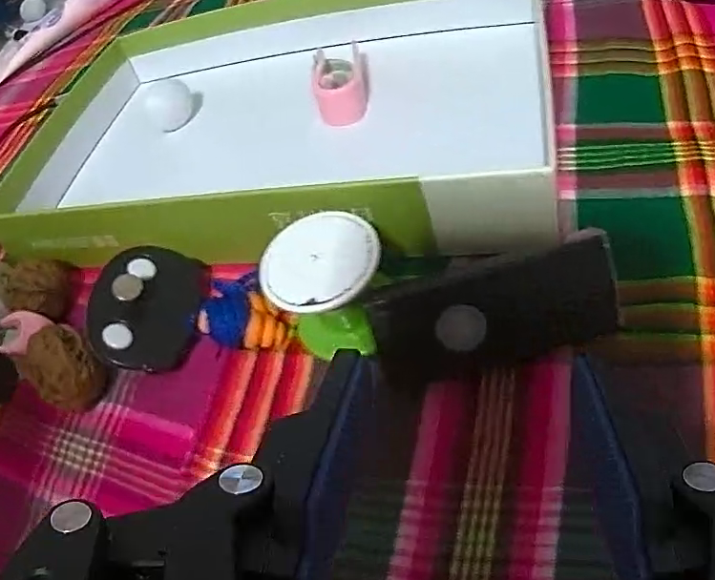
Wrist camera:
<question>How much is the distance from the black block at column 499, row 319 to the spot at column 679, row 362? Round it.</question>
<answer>2 in</answer>
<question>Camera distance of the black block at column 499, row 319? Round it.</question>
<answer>6 in</answer>
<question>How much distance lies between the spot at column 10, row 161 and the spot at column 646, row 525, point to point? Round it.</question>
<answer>16 in</answer>
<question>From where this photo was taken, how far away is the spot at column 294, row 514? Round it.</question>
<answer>3 in</answer>
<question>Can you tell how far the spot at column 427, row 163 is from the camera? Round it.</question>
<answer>8 in</answer>
